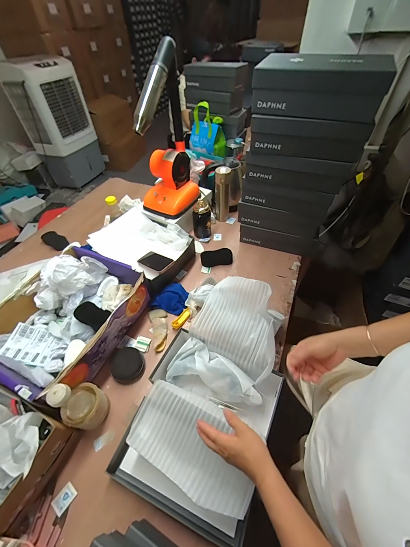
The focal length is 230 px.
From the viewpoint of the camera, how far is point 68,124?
2.20 metres

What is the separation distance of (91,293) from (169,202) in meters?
0.45

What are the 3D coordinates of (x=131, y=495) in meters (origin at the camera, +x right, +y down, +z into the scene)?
(-0.158, 0.477, 0.496)

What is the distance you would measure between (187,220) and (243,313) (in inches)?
20.46

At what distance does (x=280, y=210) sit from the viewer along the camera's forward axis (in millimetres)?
823

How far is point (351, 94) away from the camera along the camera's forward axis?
53.2 cm

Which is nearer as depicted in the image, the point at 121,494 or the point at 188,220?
the point at 121,494

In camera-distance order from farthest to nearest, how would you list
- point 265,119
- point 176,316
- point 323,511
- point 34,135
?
point 34,135 > point 176,316 > point 265,119 > point 323,511

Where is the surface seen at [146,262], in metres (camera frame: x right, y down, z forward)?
(-0.218, -0.042, 0.856)

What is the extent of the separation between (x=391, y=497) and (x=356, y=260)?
39.89 inches

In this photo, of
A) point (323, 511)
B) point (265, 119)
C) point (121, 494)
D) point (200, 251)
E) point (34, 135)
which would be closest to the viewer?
point (323, 511)

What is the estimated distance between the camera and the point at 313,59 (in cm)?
56.2

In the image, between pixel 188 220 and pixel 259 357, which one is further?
pixel 188 220

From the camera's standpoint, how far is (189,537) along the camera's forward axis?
1.504 feet

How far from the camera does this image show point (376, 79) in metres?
0.49

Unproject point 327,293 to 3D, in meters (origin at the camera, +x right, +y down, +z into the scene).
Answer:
(0.710, 0.118, 1.340)

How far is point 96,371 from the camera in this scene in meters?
0.65

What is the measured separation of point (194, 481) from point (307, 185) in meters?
0.81

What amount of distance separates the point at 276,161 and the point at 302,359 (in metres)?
0.56

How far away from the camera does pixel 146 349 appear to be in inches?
27.56

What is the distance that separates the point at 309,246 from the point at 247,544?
1160 millimetres

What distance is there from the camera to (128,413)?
1.968ft
